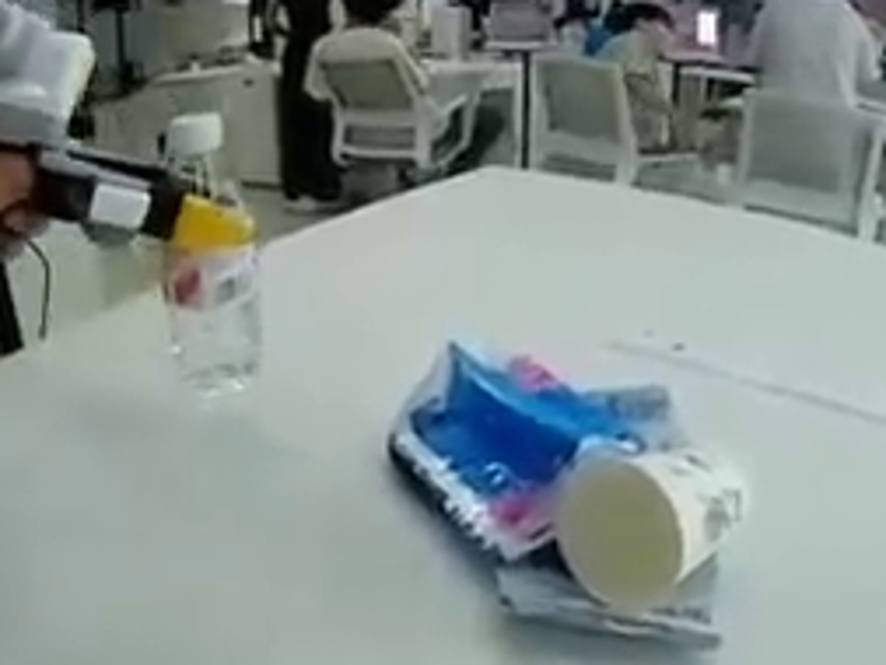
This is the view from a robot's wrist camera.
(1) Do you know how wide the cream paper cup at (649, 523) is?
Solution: About 80 mm.
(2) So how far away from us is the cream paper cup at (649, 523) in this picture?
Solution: About 307 mm.
